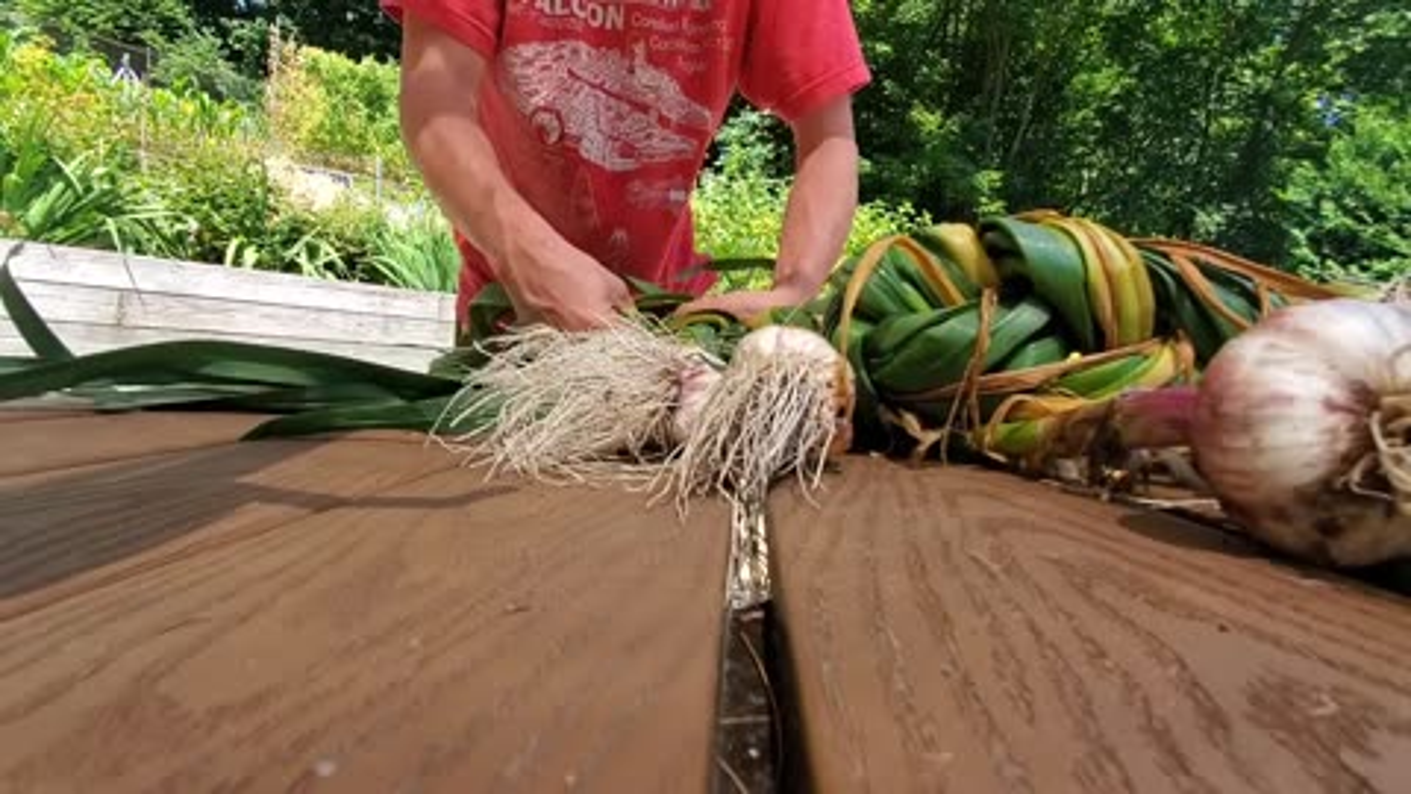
Query: Determine whether the bundle of garlic at 656,410 or the spot at pixel 586,98 is closer to the camera.
Result: The bundle of garlic at 656,410
Query: Need depth of the spot at pixel 1033,324 from the camera. Use centimeters.
Result: 72.3 cm
Query: Given the spot at pixel 559,148 and the spot at pixel 983,360, return the one closer to the camera.
Result: The spot at pixel 983,360
Query: How far is the bundle of garlic at 656,410 from the spot at pixel 559,148, in centimeters?
Result: 42.0 cm
Query: From the spot at pixel 983,360, how far is the spot at pixel 1033,324, in centimeters?
Result: 3.4 cm
